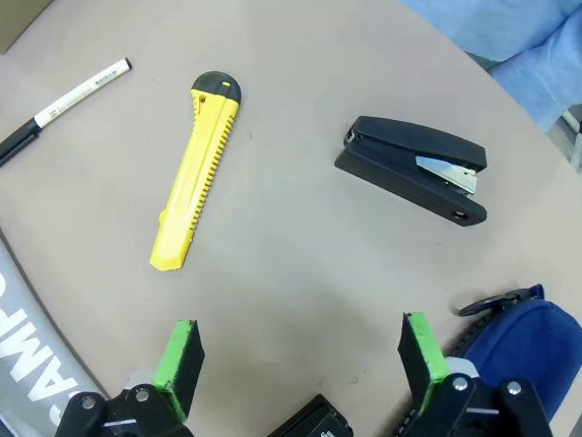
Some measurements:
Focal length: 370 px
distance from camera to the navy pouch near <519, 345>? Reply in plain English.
Somewhere near 22.0 cm.
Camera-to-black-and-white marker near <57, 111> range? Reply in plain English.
The camera is 23.9 cm from the black-and-white marker near <57, 111>.
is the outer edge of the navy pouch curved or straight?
curved
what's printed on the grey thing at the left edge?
it has big white capital letters on it.
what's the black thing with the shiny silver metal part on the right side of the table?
a stapler
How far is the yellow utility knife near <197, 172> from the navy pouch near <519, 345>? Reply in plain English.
Around 26.3 cm, point to point.
